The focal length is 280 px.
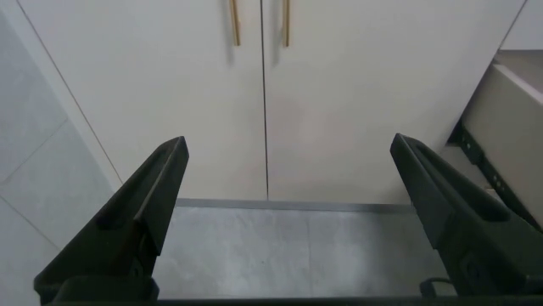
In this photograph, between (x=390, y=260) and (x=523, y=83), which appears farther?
(x=390, y=260)

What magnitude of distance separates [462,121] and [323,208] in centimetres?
40.6

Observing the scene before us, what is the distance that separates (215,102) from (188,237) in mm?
429

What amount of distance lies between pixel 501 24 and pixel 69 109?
703 mm

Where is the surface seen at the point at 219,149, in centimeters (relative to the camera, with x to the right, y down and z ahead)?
(-10.2, -1.4, 54.6)

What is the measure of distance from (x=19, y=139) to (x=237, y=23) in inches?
15.02

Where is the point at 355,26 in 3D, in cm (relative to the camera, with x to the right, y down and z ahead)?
(12.0, -18.3, 39.0)

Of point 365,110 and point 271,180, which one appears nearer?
point 365,110

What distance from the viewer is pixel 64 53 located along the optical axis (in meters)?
0.435

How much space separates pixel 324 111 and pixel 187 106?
0.789 feet

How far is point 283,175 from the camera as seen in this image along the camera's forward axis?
586 mm

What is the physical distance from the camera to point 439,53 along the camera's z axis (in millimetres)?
410

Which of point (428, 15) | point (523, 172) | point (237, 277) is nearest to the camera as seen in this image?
point (428, 15)

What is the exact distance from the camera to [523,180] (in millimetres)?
451

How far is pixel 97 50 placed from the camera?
43.0 centimetres

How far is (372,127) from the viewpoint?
0.500 metres

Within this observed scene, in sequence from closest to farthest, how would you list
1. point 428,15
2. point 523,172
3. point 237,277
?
point 428,15, point 523,172, point 237,277

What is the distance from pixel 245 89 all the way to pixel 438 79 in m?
0.308

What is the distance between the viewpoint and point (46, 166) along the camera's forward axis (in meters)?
0.471

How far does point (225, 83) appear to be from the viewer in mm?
455

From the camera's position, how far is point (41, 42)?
1.391 feet

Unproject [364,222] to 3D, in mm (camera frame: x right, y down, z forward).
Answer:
(262, 185, 779)

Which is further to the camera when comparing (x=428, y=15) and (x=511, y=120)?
(x=511, y=120)
